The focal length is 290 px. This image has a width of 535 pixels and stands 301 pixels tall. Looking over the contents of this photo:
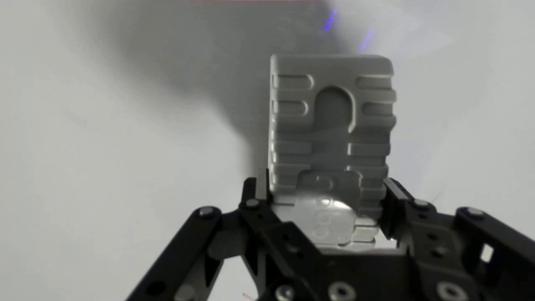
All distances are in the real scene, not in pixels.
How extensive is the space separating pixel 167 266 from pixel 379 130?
0.335 ft

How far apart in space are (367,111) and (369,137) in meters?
0.012

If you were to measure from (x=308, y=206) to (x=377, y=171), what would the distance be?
3.6cm

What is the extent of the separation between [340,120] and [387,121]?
0.021 meters

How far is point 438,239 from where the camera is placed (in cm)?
9.4

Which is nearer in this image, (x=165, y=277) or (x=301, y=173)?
(x=165, y=277)

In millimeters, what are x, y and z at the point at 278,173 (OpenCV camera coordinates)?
(7, 11, 133)

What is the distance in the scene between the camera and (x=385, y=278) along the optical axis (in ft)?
0.276

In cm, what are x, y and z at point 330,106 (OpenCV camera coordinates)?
(3.0, -2.0, 12.9)

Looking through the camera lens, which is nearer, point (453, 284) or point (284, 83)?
point (453, 284)

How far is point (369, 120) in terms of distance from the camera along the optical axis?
0.128 meters

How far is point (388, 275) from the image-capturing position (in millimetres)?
86

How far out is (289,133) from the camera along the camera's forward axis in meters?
0.130

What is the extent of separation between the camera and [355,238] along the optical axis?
0.461ft

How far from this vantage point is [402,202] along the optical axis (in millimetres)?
126

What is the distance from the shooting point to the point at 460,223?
0.376 ft

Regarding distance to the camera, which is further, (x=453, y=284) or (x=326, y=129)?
(x=326, y=129)
